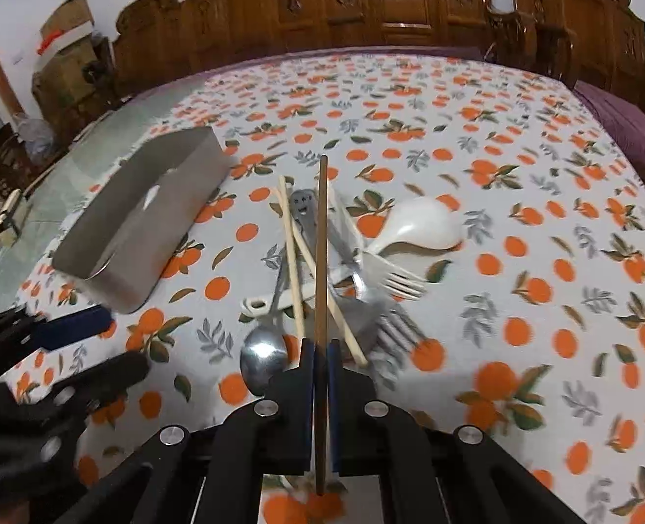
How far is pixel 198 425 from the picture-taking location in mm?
156

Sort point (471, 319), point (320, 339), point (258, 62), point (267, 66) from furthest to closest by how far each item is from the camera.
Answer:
point (258, 62), point (267, 66), point (471, 319), point (320, 339)

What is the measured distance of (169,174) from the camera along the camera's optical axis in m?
0.347

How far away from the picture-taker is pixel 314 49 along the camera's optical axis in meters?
1.066

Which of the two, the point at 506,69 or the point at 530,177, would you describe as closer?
the point at 530,177

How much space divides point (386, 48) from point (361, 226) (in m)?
1.082

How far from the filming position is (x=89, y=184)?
1.429 feet

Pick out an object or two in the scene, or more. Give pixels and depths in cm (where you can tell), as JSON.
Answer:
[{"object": "brown chopstick", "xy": [322, 239], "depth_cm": 15.1}, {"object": "metal spoon", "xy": [263, 356], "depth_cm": 17.9}, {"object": "white spoon", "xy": [420, 229], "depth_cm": 19.7}, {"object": "purple cushion", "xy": [640, 141]}]

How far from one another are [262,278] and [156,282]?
10.3 cm

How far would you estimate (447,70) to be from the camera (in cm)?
44.1

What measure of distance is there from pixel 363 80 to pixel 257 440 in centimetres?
51.4

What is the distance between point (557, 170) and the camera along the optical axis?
0.790 ft

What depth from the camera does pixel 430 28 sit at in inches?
33.94

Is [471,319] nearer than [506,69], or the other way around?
[471,319]

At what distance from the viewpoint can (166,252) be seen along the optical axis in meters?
0.243

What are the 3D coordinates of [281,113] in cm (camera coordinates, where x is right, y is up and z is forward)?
(-5.8, 21.2, 39.2)

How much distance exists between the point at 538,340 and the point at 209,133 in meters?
0.332

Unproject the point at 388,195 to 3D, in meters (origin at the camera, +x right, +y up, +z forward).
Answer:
(0.056, 0.057, 0.250)
